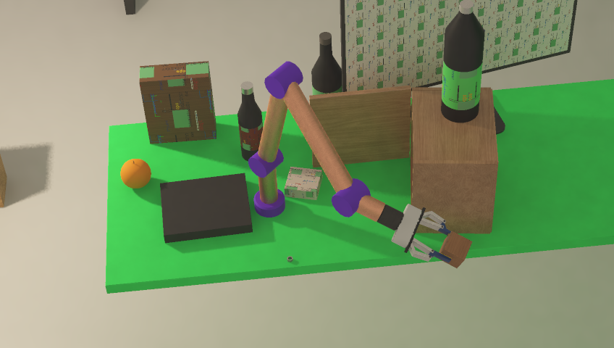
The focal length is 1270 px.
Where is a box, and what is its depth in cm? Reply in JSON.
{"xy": [178, 102], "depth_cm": 317.1}
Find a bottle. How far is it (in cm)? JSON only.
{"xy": [249, 122], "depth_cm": 310.8}
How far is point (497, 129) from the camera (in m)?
3.24
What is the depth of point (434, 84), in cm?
316.3
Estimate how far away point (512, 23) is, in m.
3.10
